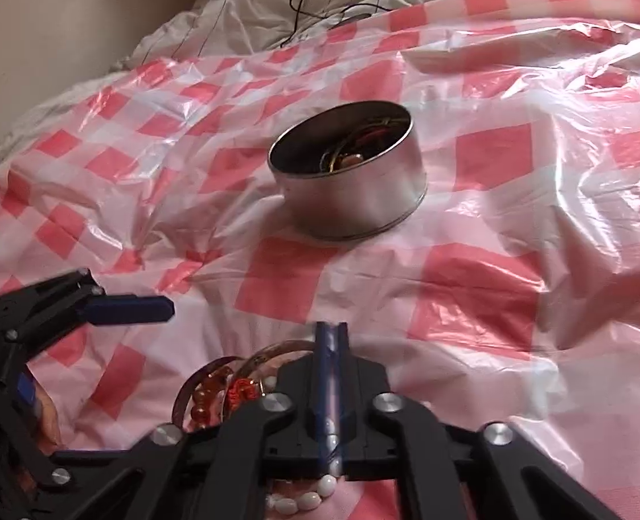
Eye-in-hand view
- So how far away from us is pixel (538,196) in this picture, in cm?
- Estimated at 15.7 centimetres.
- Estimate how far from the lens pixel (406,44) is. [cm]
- Depth: 32.9 centimetres.
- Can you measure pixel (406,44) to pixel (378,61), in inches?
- I'd say 2.2 inches.
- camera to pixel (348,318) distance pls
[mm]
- It's about 170 millimetres away.
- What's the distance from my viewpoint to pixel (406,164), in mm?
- 194 millimetres, roughly.
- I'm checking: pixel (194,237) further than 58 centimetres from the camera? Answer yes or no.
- No
